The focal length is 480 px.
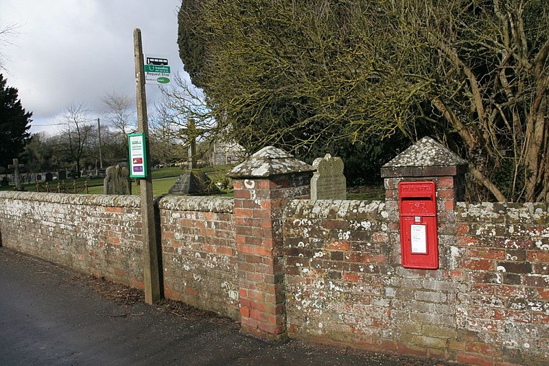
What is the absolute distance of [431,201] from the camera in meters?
3.90

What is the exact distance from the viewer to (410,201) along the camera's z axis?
13.2ft

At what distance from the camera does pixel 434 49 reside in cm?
883

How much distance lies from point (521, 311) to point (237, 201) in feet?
9.20

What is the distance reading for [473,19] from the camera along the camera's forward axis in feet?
30.3

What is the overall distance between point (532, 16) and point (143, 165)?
24.4 feet

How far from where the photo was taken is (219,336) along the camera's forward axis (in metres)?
5.16

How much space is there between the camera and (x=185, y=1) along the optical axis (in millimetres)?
20297

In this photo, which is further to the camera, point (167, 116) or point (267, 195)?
point (167, 116)

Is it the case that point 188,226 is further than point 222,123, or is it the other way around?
point 222,123

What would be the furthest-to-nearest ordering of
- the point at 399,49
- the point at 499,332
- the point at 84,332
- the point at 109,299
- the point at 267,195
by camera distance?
the point at 399,49 → the point at 109,299 → the point at 84,332 → the point at 267,195 → the point at 499,332

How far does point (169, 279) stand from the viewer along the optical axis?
21.9ft

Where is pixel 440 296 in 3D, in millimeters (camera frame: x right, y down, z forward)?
(1362, 930, 3926)

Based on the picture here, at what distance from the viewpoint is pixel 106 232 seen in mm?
8016

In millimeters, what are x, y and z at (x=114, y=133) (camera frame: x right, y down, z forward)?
(-19475, -6047, 58281)

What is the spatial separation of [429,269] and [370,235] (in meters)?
0.58

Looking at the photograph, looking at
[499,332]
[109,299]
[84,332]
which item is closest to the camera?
[499,332]

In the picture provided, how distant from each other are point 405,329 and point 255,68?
7.82 m

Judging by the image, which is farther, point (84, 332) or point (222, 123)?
point (222, 123)

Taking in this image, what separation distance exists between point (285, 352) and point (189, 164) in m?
16.1

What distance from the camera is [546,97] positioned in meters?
7.07

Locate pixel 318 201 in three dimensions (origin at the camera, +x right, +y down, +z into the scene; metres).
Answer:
(0.44, 0.19, 4.73)

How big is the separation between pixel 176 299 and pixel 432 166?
415 centimetres
